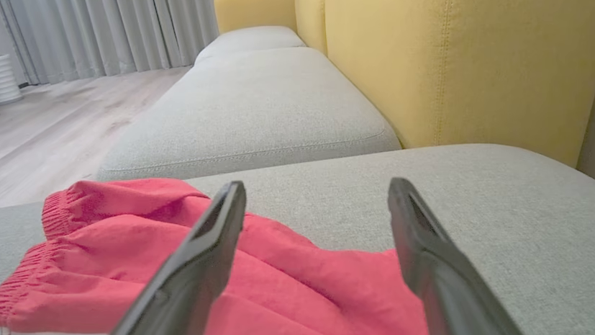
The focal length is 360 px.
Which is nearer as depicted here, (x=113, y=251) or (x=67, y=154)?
(x=113, y=251)

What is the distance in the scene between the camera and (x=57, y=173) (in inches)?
57.05

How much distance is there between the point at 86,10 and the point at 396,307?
396.6cm

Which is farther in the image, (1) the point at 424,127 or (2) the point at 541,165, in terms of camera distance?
(1) the point at 424,127

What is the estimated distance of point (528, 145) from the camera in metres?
0.582

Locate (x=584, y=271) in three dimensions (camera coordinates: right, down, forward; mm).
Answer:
(203, 74, 238)

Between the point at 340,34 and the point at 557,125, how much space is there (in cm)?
77.8

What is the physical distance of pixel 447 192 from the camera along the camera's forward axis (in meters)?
0.346

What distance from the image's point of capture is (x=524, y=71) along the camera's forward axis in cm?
52.4

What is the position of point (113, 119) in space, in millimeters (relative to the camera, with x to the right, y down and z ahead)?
(-1071, -281, 2091)

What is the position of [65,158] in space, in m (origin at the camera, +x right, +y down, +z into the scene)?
(-1.033, -0.042, 1.606)

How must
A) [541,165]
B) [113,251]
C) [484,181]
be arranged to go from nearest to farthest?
1. [113,251]
2. [484,181]
3. [541,165]

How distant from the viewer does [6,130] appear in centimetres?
210.8

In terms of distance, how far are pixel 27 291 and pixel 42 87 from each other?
152.18 inches

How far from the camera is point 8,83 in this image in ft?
9.137

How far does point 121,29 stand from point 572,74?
3.706 meters

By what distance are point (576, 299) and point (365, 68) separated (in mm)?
752

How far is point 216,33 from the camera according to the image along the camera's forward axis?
3.452m

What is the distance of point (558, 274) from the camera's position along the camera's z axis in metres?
0.238

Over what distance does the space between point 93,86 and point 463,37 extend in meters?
3.314

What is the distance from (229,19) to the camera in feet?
8.711

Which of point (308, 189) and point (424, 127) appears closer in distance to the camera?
point (308, 189)

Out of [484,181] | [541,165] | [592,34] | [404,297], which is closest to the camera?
[404,297]
